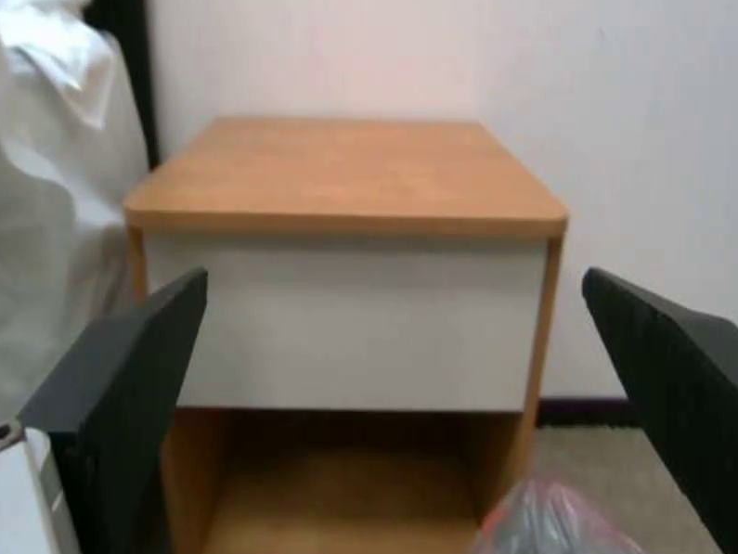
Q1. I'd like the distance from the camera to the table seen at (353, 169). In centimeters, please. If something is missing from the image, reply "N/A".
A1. Approximately 47 cm

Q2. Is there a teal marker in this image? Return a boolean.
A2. False

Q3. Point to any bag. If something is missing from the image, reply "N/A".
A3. (558, 532)

